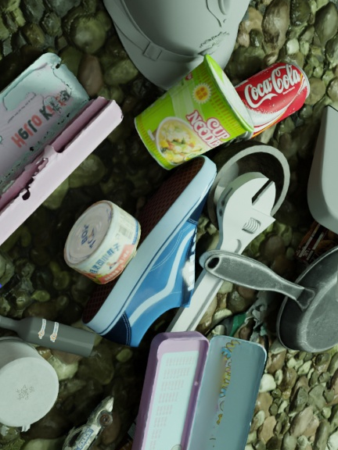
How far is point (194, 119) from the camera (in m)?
0.752
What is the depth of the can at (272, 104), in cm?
88.1
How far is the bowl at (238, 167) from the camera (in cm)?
89.2
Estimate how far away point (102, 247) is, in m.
0.776
